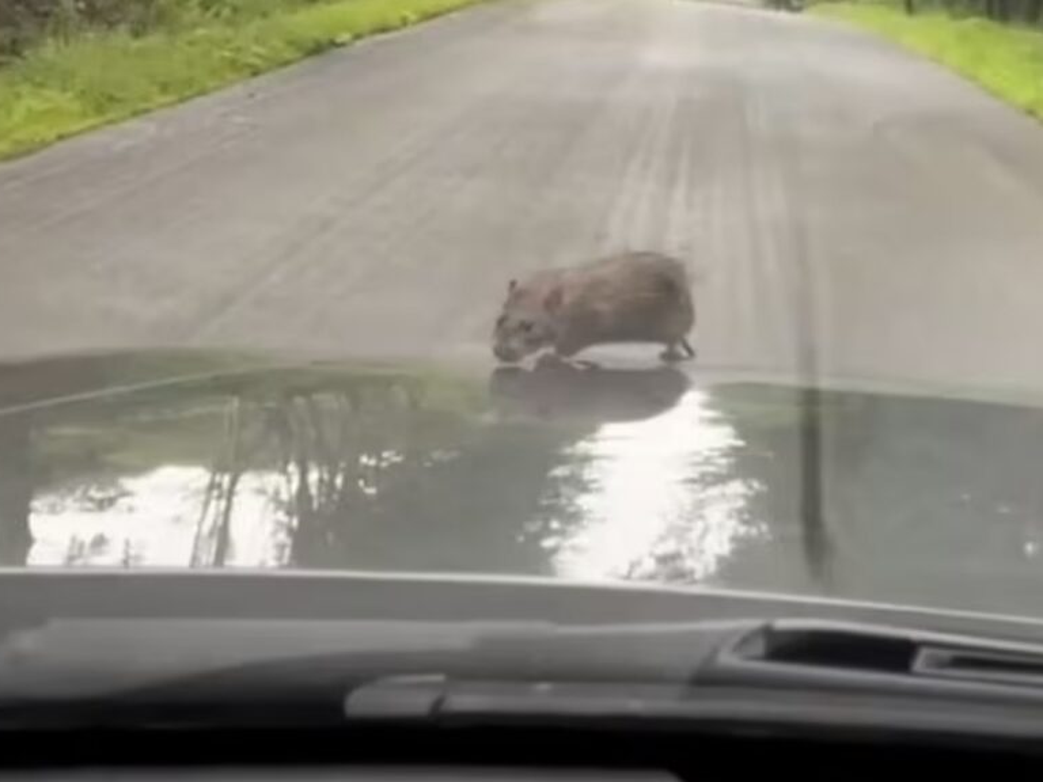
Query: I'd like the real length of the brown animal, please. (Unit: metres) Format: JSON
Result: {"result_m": 0.19}
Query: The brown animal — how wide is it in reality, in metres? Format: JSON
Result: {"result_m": 0.08}
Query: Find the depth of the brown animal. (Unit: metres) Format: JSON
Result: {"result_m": 4.13}
